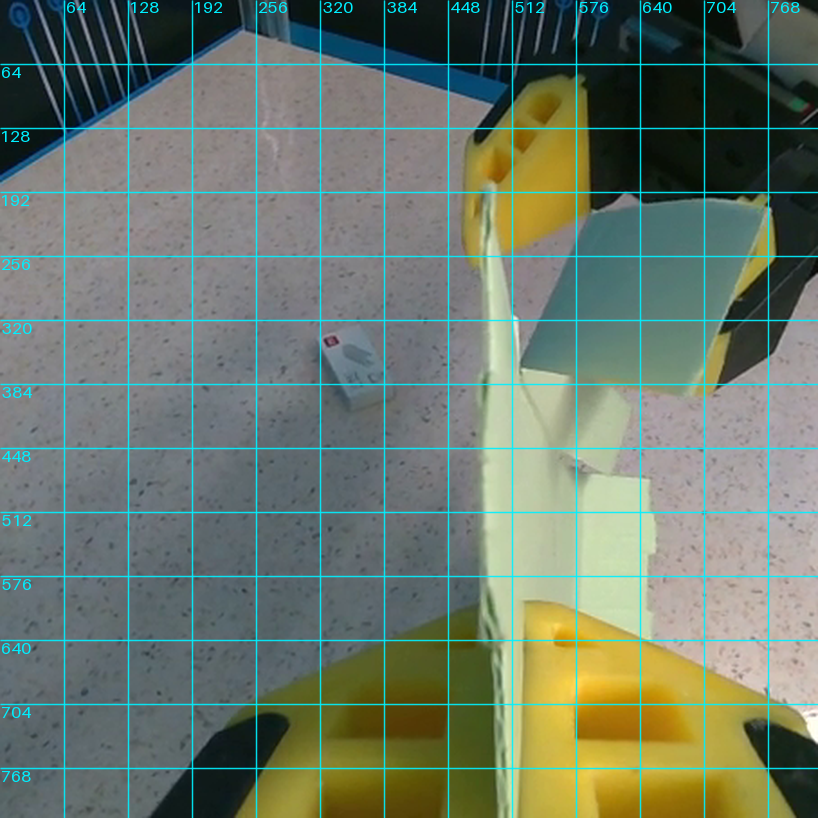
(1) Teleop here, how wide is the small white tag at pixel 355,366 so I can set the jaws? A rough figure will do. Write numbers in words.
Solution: Thirty-one millimetres
